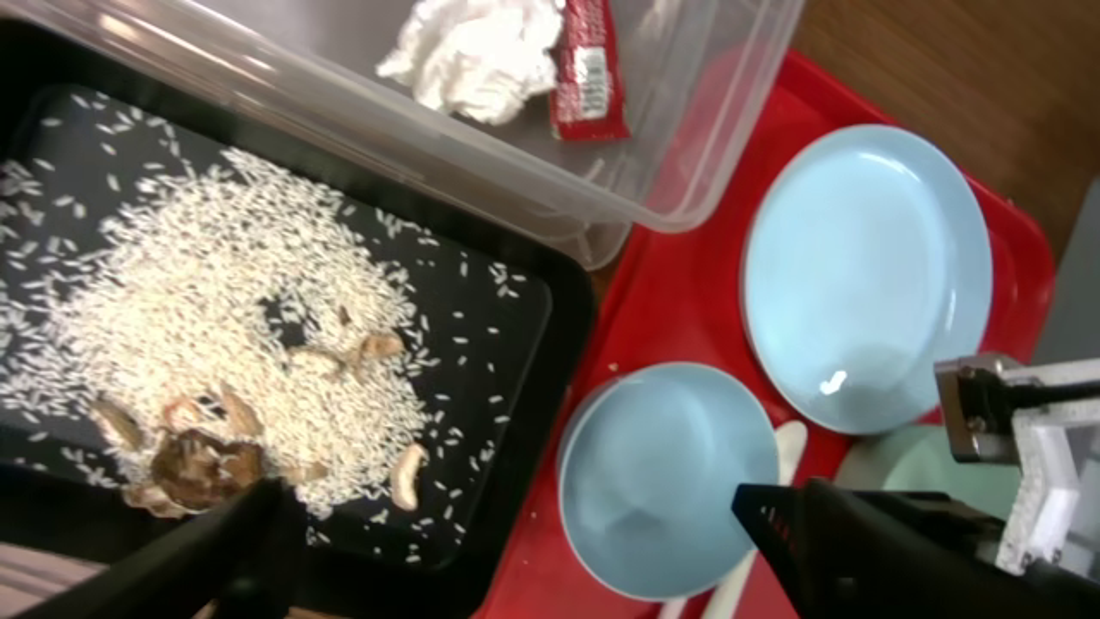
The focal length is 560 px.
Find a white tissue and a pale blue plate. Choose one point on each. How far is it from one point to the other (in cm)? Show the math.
White tissue: pixel (471, 61), depth ~ 25.2 cm
Pale blue plate: pixel (868, 258), depth ~ 35.5 cm
Difference across the image ~ 25.3 cm
Depth difference = 35.5 - 25.2 = 10.3 cm
Distance = sqrt(difference across the image**2 + depth difference**2) = sqrt(25.3**2 + 10.3**2) = 27.3 cm
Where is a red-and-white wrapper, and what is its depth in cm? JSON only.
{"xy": [586, 100], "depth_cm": 27.5}
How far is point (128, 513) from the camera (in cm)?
24.6
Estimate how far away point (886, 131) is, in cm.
33.7
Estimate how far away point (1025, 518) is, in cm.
19.0
